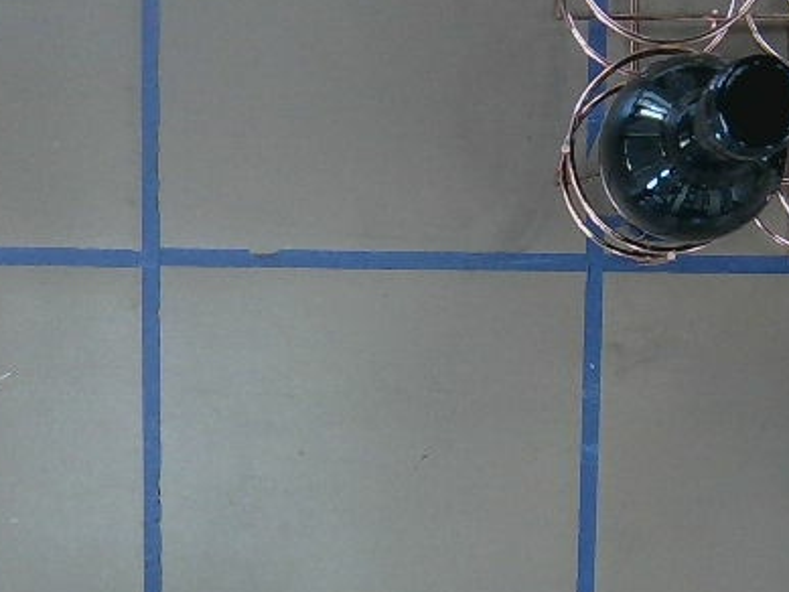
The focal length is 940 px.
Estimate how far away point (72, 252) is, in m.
0.517
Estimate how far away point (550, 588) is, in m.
0.533
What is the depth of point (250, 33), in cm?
50.8
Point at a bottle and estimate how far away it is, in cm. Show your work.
Pixel: (680, 161)
Endpoints: (702, 55), (702, 240)
Apparent span = 240 - 55 = 185 px
Real span ≈ 6.8 cm
Depth = focal length · real span / apparent span = 940 · 6.8 / 185 = 34.6 cm
